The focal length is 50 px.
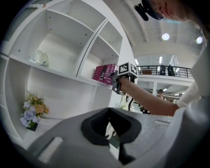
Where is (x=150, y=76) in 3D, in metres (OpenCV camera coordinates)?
(2.927, -0.423, 2.678)

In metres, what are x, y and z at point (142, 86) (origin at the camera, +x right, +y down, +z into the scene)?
(3.833, 0.345, 4.582)

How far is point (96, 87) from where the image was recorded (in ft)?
1.91

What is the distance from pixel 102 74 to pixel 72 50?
37.3cm

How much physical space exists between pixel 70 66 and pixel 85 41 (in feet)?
0.84

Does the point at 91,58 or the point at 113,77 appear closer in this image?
the point at 113,77

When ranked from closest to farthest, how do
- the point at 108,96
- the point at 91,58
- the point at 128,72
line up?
the point at 128,72, the point at 108,96, the point at 91,58

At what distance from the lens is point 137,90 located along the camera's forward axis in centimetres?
19.0

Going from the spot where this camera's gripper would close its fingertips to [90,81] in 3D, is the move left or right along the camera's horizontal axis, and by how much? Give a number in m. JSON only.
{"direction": "left", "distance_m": 0.104}

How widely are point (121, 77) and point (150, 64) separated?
230.45 inches

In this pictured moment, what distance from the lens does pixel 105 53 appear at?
0.44 metres

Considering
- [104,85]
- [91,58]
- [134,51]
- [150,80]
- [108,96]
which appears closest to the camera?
[104,85]

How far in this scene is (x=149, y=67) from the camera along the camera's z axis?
3276mm

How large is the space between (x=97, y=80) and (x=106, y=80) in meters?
0.13

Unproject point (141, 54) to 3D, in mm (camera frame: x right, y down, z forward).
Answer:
(2966, -2499, 3400)

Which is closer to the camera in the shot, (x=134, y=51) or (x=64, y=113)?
(x=64, y=113)

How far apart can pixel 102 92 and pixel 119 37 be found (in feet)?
2.26

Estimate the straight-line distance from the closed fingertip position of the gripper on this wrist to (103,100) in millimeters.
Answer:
378

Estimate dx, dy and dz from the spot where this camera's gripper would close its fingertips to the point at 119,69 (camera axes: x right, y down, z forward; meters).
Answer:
(0.057, -0.126, 0.134)

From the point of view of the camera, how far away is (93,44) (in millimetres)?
344

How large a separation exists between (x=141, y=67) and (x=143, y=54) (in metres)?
1.21

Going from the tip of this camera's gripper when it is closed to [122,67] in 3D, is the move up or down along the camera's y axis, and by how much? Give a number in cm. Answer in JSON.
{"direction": "up", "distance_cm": 13.0}

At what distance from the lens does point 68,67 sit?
1.213 ft

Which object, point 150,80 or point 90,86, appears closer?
point 90,86

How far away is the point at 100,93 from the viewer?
1.712 feet

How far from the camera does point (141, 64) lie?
4.39 meters

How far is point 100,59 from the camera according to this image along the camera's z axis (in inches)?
21.77
